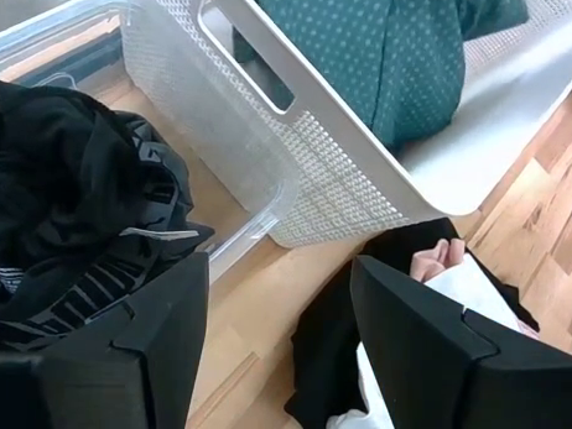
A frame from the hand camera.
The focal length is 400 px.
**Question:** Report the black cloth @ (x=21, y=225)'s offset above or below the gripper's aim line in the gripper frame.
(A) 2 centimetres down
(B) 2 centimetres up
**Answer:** A

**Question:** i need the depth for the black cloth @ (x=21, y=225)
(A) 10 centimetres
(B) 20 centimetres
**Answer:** B

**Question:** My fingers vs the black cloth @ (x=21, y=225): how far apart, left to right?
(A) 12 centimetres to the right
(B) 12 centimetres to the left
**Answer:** B

